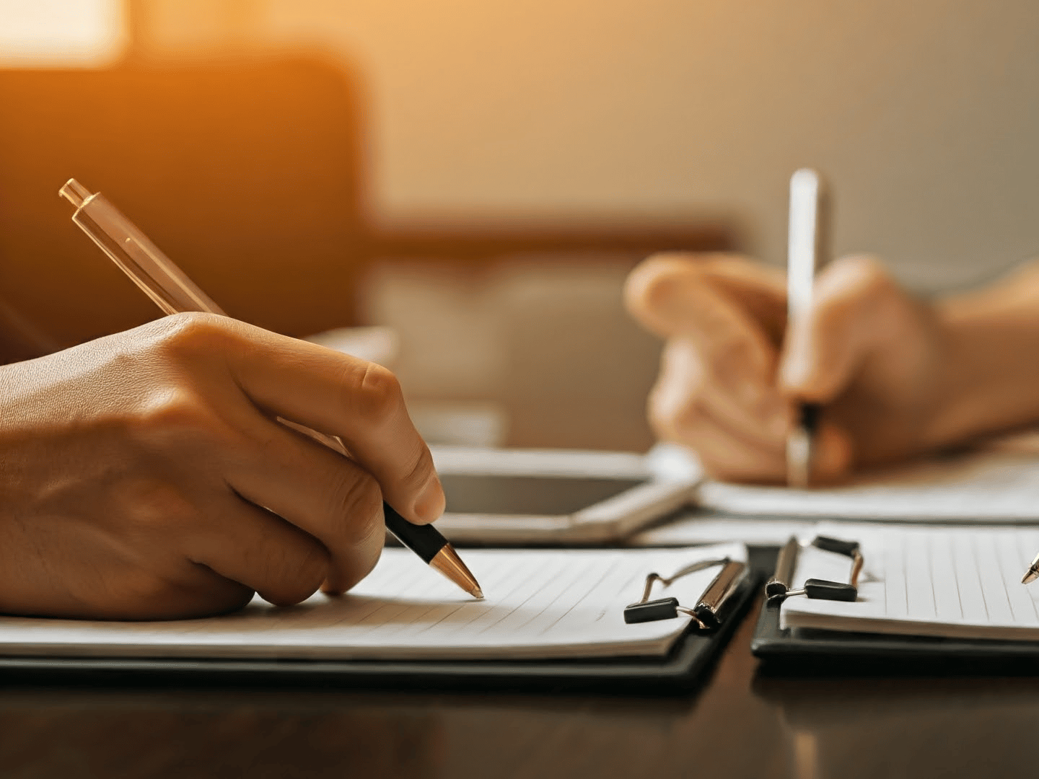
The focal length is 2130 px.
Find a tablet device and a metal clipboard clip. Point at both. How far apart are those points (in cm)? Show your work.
Tablet device: pixel (553, 493), depth ≈ 74.8 cm
Metal clipboard clip: pixel (705, 600), depth ≈ 55.1 cm
Difference in the image plane ≈ 5.8 cm
Depth difference = 74.8 - 55.1 = 19.7 cm
Distance = sqrt(difference in the image plane^2 + depth difference^2) = sqrt(5.8^2 + 19.7^2) = 20.5 cm
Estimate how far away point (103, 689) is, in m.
0.503
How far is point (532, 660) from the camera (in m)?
0.509
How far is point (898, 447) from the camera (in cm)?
95.5
